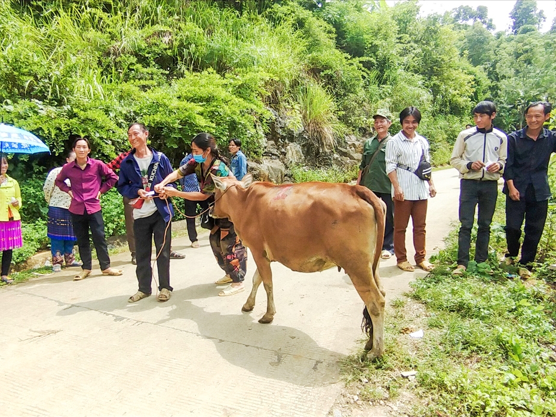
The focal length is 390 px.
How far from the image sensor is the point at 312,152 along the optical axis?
12.1 metres

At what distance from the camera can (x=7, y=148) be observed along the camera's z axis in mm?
5588

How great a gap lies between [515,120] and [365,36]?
44.5 ft

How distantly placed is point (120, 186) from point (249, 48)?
7.59 m

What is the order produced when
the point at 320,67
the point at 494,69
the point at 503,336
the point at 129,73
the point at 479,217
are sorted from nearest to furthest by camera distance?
the point at 503,336
the point at 479,217
the point at 129,73
the point at 320,67
the point at 494,69

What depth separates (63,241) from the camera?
19.8ft

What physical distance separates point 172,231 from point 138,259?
3344 mm

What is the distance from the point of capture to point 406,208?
5037 millimetres

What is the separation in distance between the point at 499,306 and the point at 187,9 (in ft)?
37.1

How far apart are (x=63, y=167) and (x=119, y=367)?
3.57m

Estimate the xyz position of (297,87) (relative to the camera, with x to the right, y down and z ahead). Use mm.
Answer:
(609, -3816, 12310)

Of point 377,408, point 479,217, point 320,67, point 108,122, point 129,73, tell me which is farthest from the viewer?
point 320,67

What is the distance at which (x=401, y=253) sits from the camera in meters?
5.13

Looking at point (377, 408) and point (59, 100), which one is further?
point (59, 100)

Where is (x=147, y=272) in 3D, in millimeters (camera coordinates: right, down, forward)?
(-1506, 737, 4559)

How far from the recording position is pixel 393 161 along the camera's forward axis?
4.96m

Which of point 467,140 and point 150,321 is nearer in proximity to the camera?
point 150,321

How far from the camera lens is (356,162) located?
13364 millimetres

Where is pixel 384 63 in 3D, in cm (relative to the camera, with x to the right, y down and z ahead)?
(495, -676, 1805)

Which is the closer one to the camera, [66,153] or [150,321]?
[150,321]

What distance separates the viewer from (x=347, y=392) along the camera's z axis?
2646 mm

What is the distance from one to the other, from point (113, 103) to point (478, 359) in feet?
23.6

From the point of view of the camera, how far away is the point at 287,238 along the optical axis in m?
3.30
